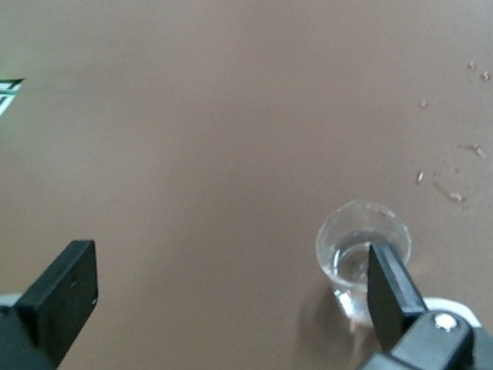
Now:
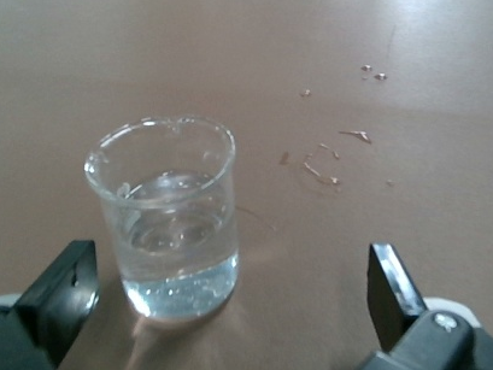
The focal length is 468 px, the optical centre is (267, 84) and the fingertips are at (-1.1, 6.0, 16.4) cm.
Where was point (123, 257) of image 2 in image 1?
[335, 283]
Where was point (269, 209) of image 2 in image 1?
[415, 228]
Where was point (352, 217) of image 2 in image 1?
[478, 231]
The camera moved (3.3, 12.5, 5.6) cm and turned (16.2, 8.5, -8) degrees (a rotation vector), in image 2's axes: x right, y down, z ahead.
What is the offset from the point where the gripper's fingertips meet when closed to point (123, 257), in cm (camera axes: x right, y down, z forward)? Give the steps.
Same point in image 1: (335, 283)
Lens distortion: small
Without the rotation = (335, 283) rotated by (-16.2, -8.5, 8) degrees = (227, 468)
Disparity in y = 468 − 257 = 211 px
Pixels from centre = 468 − 84 = 384 px
Depth = (focal length × move down − pixels from centre × move ahead) ÷ disparity = (468 × 12.5 − 384 × 5.6) ÷ 211 = (5850 − 2150.4) ÷ 211 = 3699.6 ÷ 211 = 17.5 cm
Right of the camera = (x − centre x) × depth ÷ focal length = (123 − 267) × 17.5 ÷ 468 = -5.4 cm
Down from the camera = (y − centre y) × depth ÷ focal length = (257 − 84) × 17.5 ÷ 468 = 6.5 cm
Offset = (right, down, depth) − fingertips = (-5.4, 6.5, 17.5) − (-1.1, 6.0, 16.4) = (-4.3, 0.5, 1.1) cm
Between the fingers? maybe
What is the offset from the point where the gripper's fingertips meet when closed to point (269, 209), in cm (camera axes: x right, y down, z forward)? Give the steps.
Same point in image 1: (415, 228)
Lens distortion: small
Without the rotation = (415, 228) rotated by (-16.2, -8.5, 8) degrees = (324, 400)
Disparity in y = 400 − 209 = 191 px
Pixels from centre = 400 − 84 = 316 px
Depth = (focal length × move down − pixels from centre × move ahead) ÷ disparity = (468 × 12.5 − 316 × 5.6) ÷ 191 = (5850 − 1769.6) ÷ 191 = 4080.4 ÷ 191 = 21.4 cm
Right of the camera = (x − centre x) × depth ÷ focal length = (269 − 267) × 21.4 ÷ 468 = 0.1 cm
Down from the camera = (y − centre y) × depth ÷ focal length = (209 − 84) × 21.4 ÷ 468 = 5.7 cm
Offset = (right, down, depth) − fingertips = (0.1, 5.7, 21.4) − (-1.1, 6.0, 16.4) = (1.2, -0.3, 5.0) cm
Between the fingers? no
